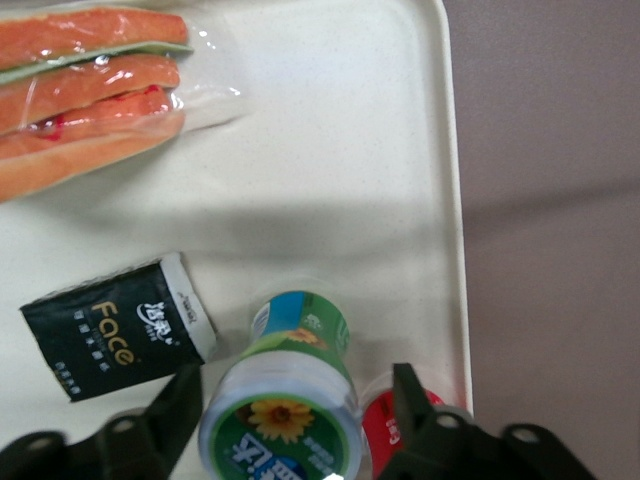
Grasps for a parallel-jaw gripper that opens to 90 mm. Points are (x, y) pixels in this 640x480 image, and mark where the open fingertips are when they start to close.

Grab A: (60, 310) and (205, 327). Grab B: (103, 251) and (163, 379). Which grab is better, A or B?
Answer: B

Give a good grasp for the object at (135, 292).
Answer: [[95, 253], [168, 379]]

